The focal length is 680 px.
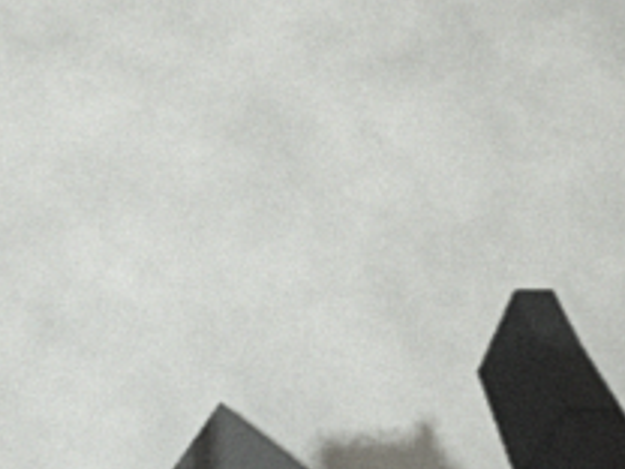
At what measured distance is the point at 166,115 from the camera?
1.330 ft

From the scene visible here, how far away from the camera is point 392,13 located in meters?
0.455

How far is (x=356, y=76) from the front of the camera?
1.431 ft

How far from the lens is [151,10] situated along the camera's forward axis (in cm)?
42.6

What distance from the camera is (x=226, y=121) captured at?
16.20 inches

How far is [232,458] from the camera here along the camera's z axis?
1.061 ft
